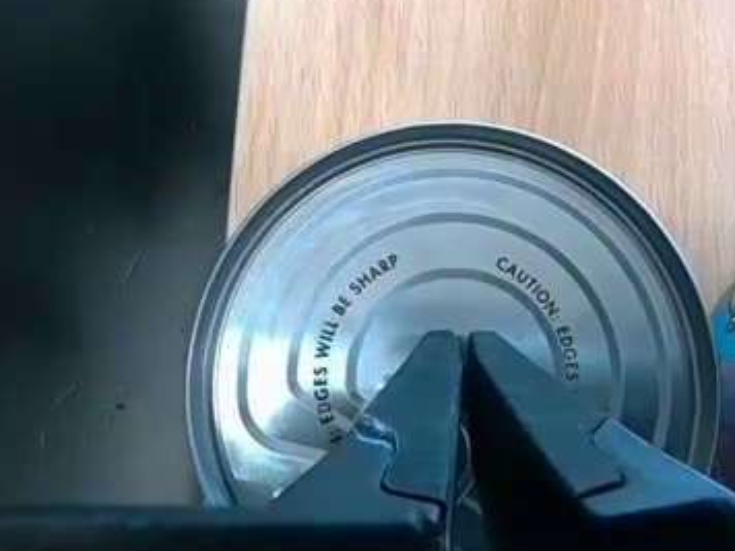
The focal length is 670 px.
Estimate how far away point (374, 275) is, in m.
0.11
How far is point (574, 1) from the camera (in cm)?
15.8
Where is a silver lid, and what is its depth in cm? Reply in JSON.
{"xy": [451, 225], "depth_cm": 11.4}
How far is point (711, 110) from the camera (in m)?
0.15
